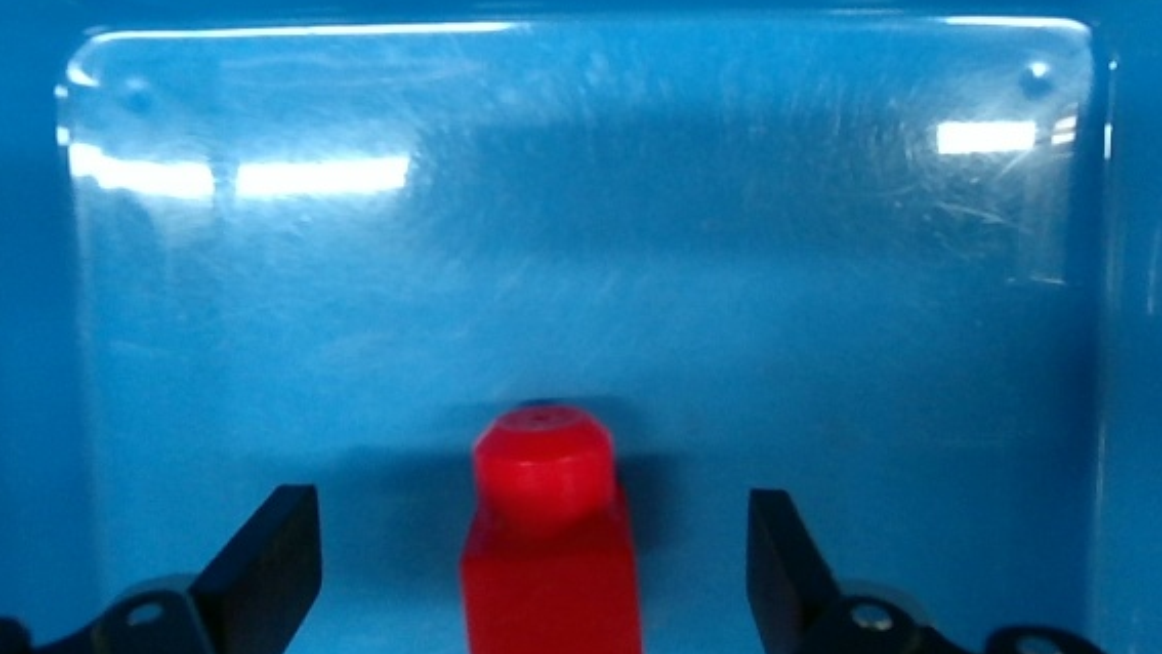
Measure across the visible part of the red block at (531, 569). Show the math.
True size ≈ 3.1 cm
Endpoints: (462, 576), (633, 561)
Size in pixels = √((633 − 462)² + (576 − 561)²) = 172 px
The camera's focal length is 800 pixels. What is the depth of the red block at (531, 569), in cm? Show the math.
Depth = focal length × true size / size in pixels = 800 × 3.1 / 172 = 14.4 cm
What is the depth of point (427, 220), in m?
0.164
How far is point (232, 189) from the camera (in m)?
0.163
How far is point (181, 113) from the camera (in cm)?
16.1
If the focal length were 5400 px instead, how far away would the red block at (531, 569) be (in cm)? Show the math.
Depth = focal length × true size / size in pixels = 5400 × 3.1 / 172 = 97.3 cm
